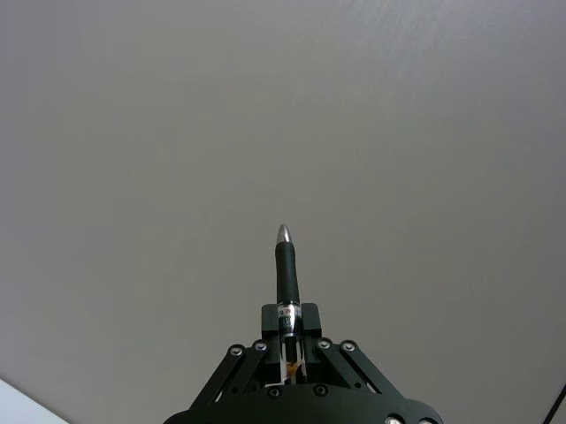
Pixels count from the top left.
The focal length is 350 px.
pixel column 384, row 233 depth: 28.2 cm
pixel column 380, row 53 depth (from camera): 28.7 cm
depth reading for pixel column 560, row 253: 27.0 cm
